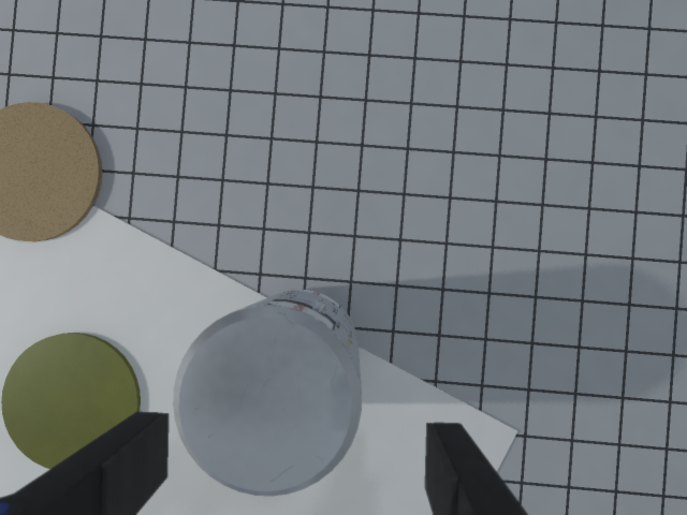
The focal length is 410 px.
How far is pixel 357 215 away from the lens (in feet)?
0.882

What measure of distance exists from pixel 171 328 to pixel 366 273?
0.132 metres

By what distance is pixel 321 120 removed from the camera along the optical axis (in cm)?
27.0

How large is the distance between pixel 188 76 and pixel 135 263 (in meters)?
0.128

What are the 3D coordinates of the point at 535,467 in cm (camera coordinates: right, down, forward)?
(12.3, 13.4, 26.4)

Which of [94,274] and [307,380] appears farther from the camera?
[94,274]

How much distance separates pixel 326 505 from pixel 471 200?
21.8 centimetres

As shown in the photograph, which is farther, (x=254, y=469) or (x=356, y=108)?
(x=356, y=108)

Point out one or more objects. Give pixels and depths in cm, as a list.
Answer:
- can [272,394]: 15.7 cm
- coaster [67,395]: 26.6 cm

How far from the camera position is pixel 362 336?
0.878 feet

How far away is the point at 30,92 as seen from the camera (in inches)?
10.82

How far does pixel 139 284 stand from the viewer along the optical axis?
27.0 cm

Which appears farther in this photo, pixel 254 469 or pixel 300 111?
pixel 300 111

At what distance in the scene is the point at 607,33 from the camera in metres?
0.267

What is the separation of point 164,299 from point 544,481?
0.271 metres

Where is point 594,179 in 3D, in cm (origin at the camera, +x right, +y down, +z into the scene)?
(16.1, -5.0, 26.6)

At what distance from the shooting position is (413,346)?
0.267 metres

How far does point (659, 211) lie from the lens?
265 millimetres
